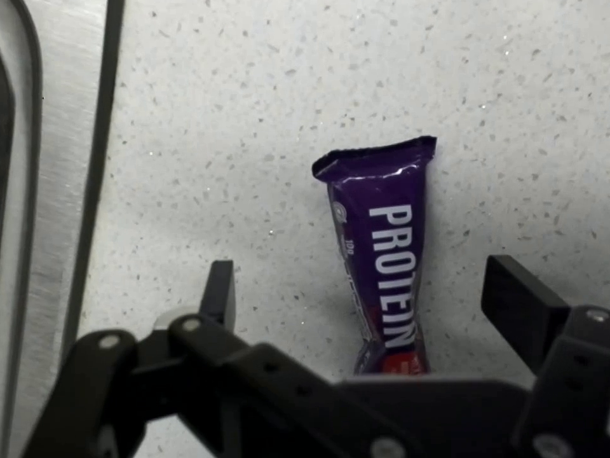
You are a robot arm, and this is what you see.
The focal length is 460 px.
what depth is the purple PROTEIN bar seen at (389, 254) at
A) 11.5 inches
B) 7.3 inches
B
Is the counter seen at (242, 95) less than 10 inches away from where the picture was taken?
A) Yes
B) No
A
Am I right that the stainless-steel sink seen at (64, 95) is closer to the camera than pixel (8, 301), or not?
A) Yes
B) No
A
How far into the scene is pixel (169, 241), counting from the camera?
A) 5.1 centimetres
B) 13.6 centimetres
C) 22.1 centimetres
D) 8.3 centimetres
C
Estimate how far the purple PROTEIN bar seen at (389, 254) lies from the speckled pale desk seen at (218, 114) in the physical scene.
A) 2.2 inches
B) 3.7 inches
B
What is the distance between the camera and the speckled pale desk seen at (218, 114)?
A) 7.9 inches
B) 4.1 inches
A
